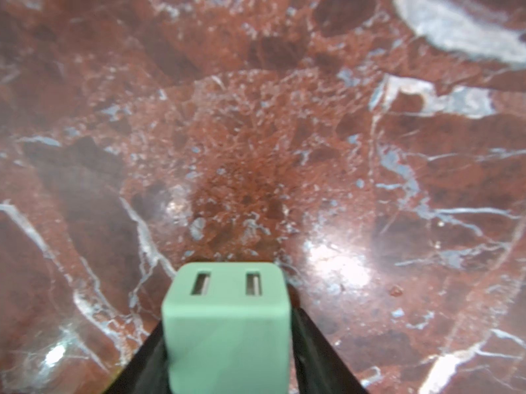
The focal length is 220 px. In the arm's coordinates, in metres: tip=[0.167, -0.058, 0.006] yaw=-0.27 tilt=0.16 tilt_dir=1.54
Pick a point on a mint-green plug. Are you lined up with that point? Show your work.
Mint-green plug: at (227, 327)
Going straight down, the gripper lands at: (234, 324)
Error right in the image ≈ -0.002 m
Error up in the image ≈ 0.022 m
Image right, in the arm's axes = (cos(yaw), sin(yaw)) = (cos(-0.27), sin(-0.27)) = (0.964, -0.267)
Image up, in the arm's axes = (-sin(yaw), cos(yaw)) = (0.267, 0.964)
Move = error right * image right + error up * image up = -0.002 * (0.964, -0.267) + 0.022 * (0.267, 0.964) = (0.004, 0.022) m
New position = tip + move = (0.167, -0.058) + (0.004, 0.022) = (0.171, -0.036) m
Distance to move = sqrt(0.004^2 + 0.022^2) = 0.022 m
Lined up (within 0.02 m)? 0.022 >= 0.02, so no
